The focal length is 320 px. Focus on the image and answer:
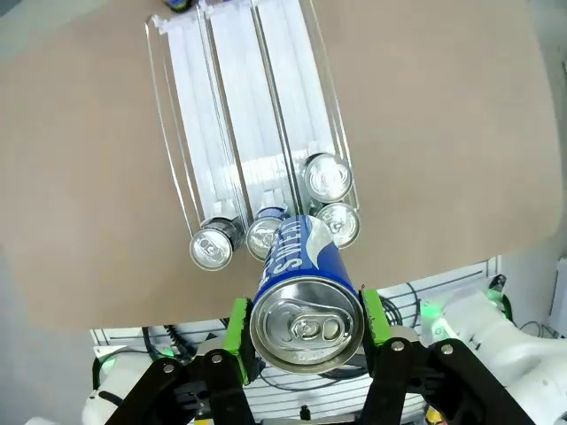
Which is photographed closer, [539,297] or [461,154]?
[461,154]

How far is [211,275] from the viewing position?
1.671 feet

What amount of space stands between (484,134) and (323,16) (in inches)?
12.90

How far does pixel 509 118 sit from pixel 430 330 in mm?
491

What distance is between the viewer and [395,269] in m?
0.503

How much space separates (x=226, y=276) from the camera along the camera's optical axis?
0.509 meters

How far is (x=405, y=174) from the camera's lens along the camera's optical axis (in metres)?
0.474

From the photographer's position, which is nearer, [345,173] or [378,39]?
[345,173]

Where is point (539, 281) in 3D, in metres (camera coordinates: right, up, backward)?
(1.498, -0.379, -1.411)

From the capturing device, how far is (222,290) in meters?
0.514

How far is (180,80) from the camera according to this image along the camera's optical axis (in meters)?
0.445

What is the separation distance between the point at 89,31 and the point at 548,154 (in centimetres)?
88.9

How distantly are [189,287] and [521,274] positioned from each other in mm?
1730

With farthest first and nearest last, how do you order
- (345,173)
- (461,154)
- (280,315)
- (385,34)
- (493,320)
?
(493,320), (461,154), (385,34), (345,173), (280,315)

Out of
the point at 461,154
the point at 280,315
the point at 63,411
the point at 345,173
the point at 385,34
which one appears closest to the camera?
the point at 280,315

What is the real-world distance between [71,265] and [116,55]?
390mm

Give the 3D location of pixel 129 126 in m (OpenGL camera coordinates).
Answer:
(-0.246, 0.145, -0.465)

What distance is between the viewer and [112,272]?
1.683 feet

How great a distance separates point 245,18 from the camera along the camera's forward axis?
42.6cm

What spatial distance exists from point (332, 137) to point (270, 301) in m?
0.372

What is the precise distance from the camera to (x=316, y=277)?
0.432ft

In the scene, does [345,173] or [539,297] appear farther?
[539,297]

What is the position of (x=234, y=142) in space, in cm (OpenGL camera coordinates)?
(-7.1, 10.8, -46.3)
